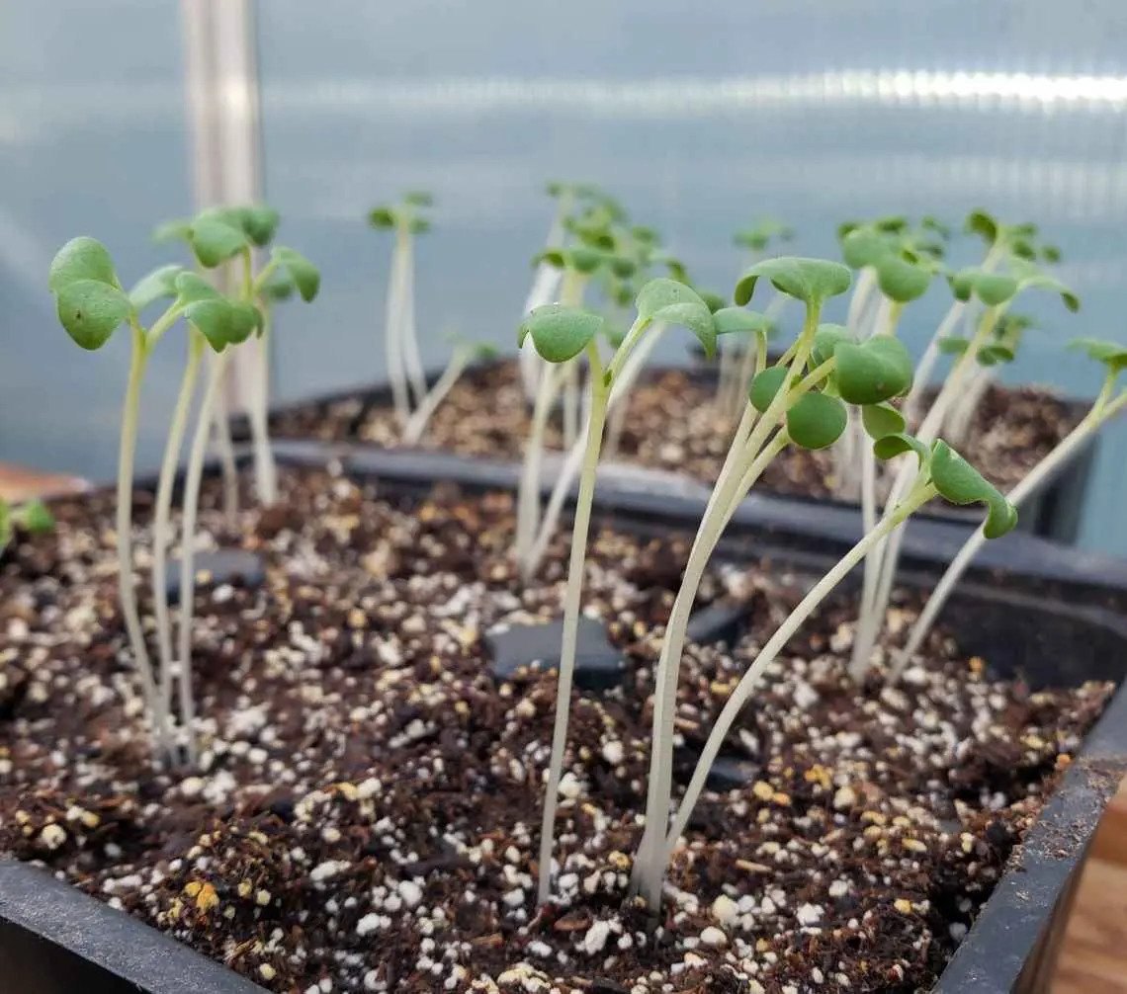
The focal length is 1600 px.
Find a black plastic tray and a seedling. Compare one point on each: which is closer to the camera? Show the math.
Black plastic tray: pixel (1036, 508), depth ~ 27.6 cm
Seedling: pixel (563, 347), depth ~ 16.3 cm
Depths: 16.3 < 27.6
Answer: seedling
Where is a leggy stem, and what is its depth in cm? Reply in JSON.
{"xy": [679, 623], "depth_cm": 17.8}
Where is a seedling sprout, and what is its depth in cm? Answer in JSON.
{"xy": [403, 301], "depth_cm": 36.5}
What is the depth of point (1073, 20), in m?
0.302
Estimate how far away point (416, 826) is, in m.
0.204
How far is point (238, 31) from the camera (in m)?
0.416
